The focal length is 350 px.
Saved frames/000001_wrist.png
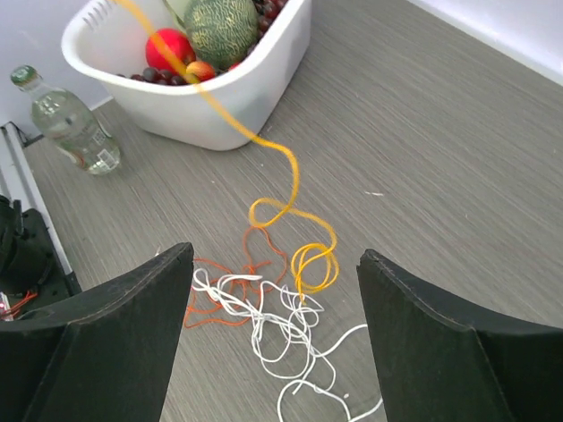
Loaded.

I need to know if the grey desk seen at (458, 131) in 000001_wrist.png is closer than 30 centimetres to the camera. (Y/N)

N

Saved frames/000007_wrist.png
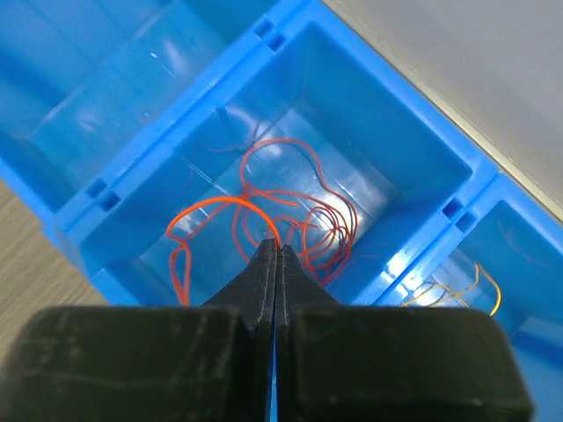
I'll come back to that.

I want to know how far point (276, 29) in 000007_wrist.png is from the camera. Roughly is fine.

21 centimetres

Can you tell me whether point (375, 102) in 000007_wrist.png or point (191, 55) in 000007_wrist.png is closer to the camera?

point (375, 102) in 000007_wrist.png

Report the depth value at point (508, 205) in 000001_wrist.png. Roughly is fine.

43 centimetres

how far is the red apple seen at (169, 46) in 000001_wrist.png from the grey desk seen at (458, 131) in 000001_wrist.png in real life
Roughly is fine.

45 centimetres

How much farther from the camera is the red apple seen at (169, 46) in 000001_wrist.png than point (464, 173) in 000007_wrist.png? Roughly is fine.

33 centimetres

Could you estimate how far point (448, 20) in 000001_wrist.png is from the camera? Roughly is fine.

60 centimetres

